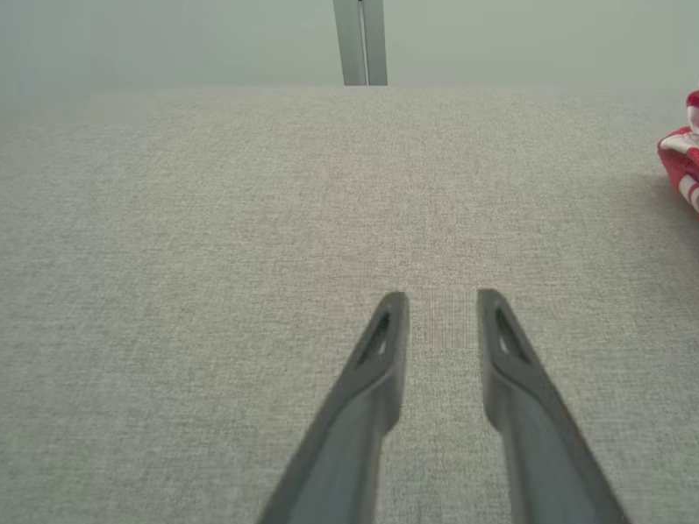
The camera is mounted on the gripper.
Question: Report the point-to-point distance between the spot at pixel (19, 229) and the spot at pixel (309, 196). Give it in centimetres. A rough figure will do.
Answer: approx. 16 cm

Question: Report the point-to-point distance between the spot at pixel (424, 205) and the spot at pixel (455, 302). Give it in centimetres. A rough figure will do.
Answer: approx. 7 cm

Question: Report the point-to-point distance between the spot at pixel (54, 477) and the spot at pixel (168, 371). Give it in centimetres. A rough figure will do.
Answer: approx. 5 cm

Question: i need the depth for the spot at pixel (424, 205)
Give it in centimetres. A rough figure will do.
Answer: approx. 24 cm

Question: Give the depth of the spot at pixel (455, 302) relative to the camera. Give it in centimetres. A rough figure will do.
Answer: approx. 19 cm

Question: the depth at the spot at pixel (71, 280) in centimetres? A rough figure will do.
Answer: approx. 23 cm

